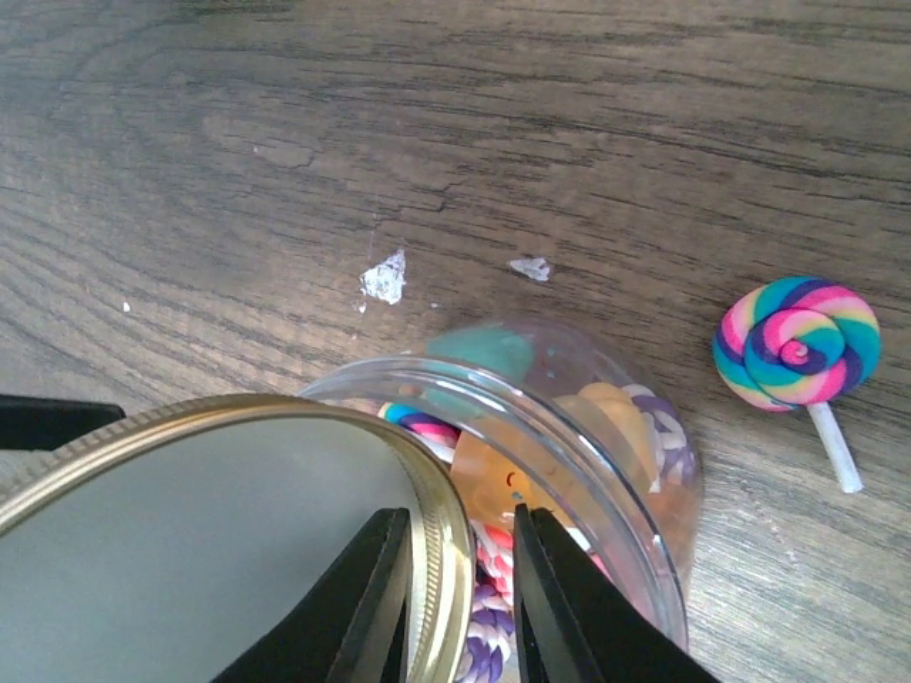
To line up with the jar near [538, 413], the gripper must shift right.
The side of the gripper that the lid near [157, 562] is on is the left.
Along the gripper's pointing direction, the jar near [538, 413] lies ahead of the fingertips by 0.010 m.
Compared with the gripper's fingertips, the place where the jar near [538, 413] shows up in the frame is higher.
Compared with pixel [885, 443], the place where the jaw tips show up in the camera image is lower.
